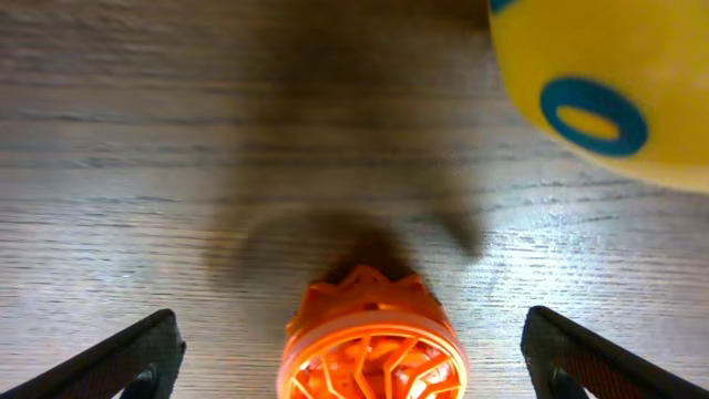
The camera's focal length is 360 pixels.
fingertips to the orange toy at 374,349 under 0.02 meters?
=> yes
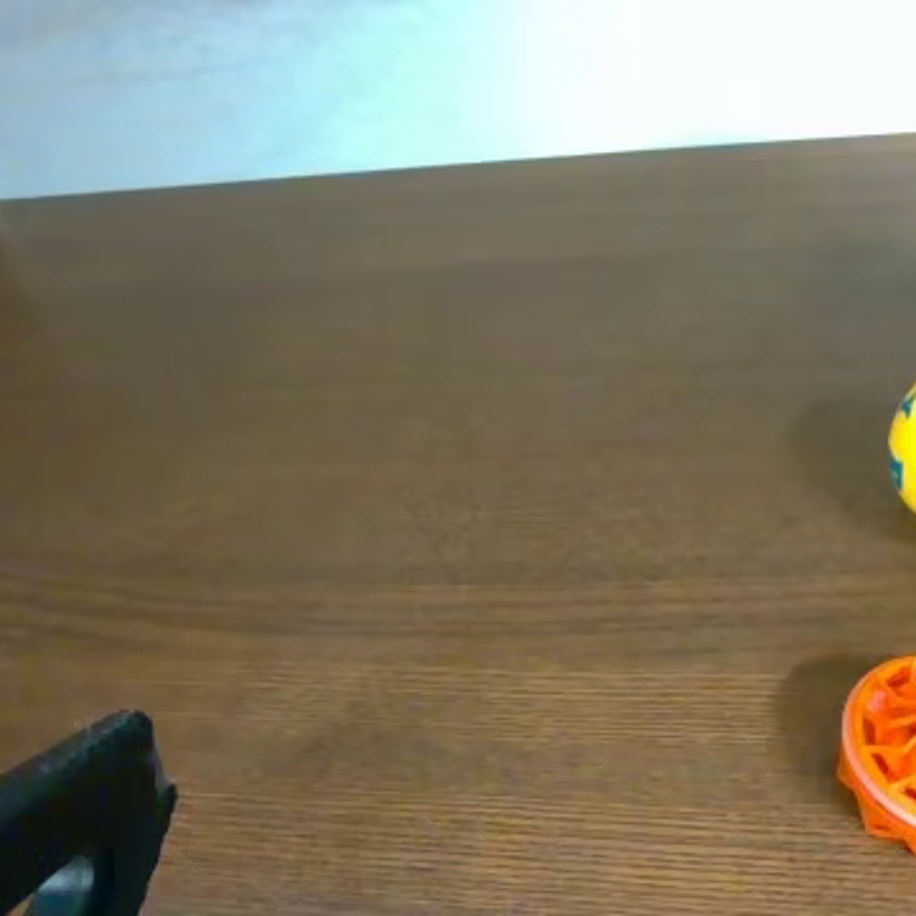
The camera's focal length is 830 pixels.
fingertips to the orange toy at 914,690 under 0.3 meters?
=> yes
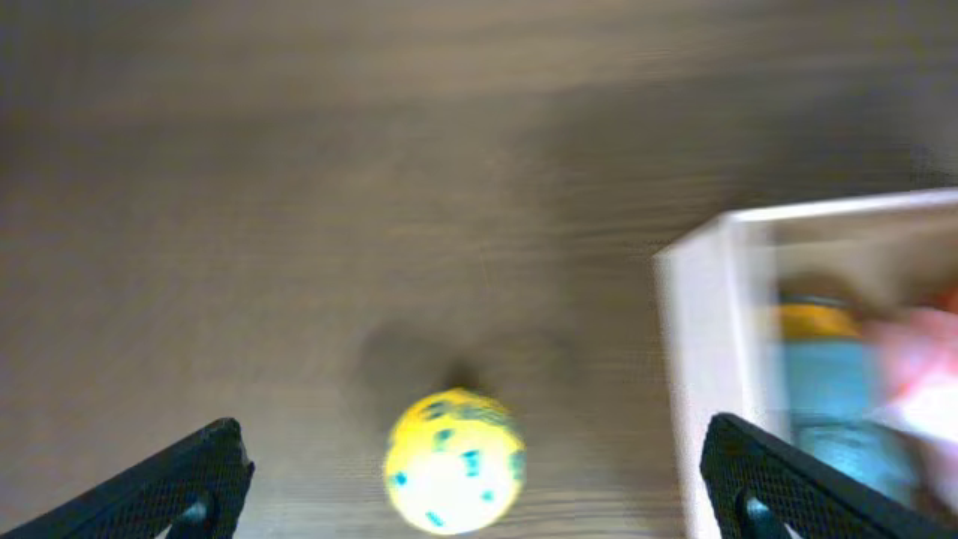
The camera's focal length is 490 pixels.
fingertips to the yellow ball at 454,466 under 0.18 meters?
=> yes
